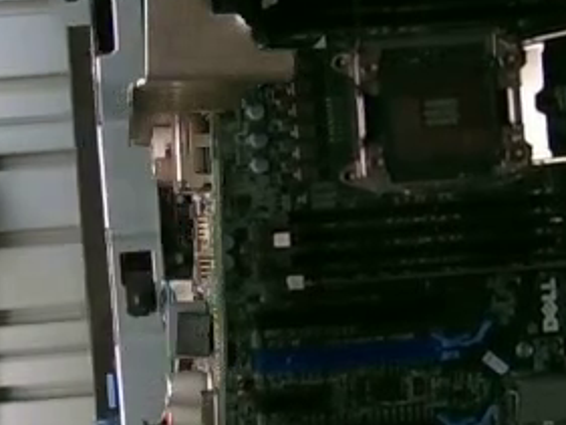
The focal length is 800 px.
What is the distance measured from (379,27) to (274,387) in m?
0.18

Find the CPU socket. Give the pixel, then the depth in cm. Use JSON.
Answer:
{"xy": [428, 113], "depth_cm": 41.1}

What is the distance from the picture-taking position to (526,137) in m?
0.41

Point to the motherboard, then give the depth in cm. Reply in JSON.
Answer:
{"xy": [548, 244], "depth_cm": 41.8}

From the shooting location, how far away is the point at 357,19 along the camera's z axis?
407 millimetres

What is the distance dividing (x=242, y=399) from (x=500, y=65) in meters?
0.21

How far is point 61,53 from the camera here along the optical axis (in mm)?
399

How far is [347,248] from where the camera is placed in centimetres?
40.0

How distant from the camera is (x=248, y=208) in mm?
394

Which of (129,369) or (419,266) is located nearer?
(129,369)

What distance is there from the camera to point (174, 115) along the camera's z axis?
0.14 m

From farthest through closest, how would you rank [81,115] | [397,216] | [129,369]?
[397,216]
[81,115]
[129,369]

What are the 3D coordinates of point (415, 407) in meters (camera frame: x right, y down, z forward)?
(0.065, 0.097, 0.405)

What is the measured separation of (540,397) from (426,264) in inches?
3.39

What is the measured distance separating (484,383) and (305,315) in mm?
97

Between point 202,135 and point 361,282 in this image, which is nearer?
point 202,135

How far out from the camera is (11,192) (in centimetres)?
39.1

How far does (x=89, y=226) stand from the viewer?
37.9cm

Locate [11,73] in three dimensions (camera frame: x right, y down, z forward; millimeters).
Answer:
(-139, -72, 394)
